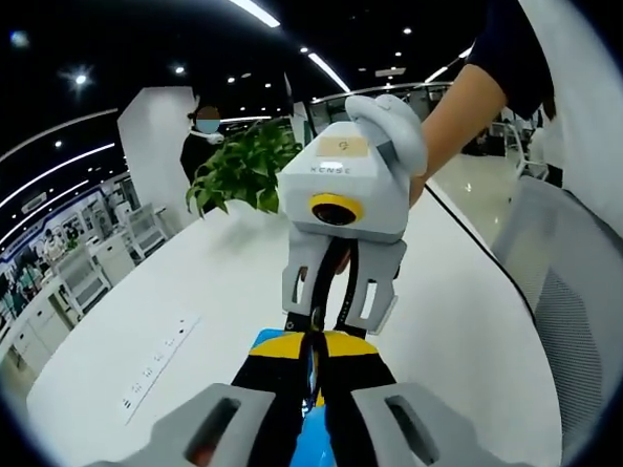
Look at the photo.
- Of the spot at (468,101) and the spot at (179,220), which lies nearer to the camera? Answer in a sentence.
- Of the two, the spot at (468,101) and the spot at (179,220), the one nearest the camera is the spot at (468,101).
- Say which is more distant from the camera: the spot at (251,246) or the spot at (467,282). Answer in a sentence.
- Between the spot at (251,246) and the spot at (467,282), the greater distance from the camera belongs to the spot at (251,246).
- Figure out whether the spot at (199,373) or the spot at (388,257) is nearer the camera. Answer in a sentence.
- Comparing how far the spot at (388,257) and the spot at (199,373) are from the camera, the nearer is the spot at (388,257).
